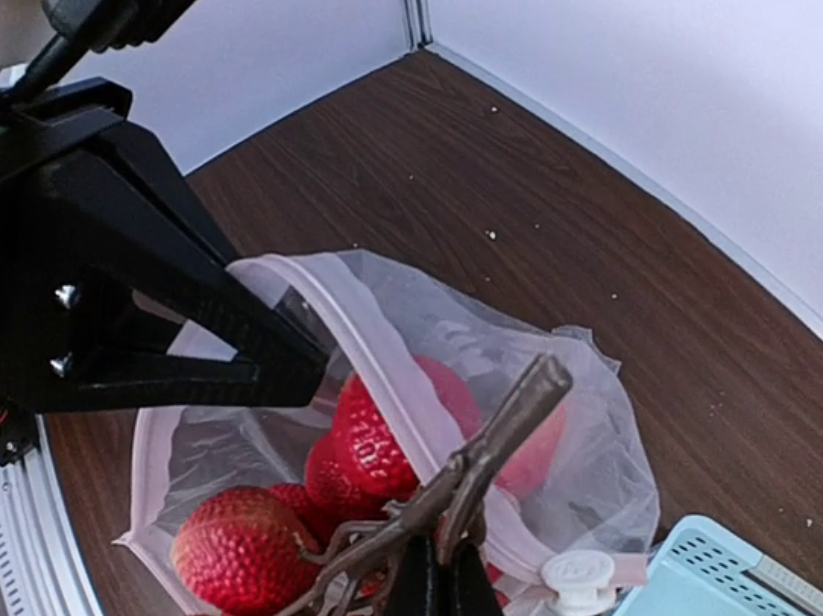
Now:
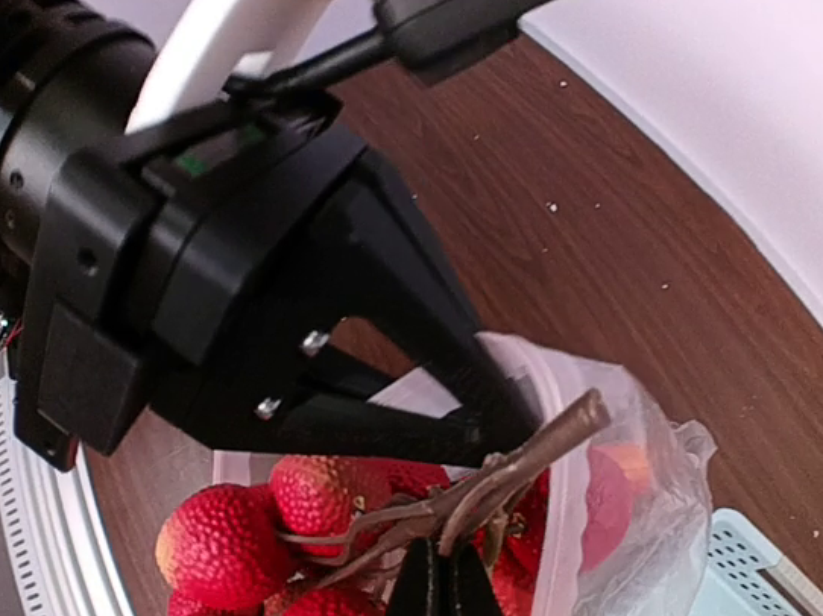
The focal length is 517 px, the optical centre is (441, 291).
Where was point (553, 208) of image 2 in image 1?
[492, 236]
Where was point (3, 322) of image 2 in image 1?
out of view
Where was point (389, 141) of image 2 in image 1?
[327, 194]
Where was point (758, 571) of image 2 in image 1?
[742, 573]
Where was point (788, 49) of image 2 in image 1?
[702, 32]
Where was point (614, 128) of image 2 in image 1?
[548, 144]
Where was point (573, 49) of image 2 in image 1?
[501, 73]
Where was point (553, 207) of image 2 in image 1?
[492, 234]
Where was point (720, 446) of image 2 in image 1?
[691, 448]
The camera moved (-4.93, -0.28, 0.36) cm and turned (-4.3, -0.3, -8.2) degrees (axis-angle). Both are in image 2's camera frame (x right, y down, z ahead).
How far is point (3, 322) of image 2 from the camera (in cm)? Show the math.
Match in image 1: out of view, so can't triangulate
Estimated depth: about 44.1 cm
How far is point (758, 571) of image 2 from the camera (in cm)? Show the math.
Match in image 1: (742, 573)
Lens distortion: too large to triangulate
Estimated depth: about 27.9 cm
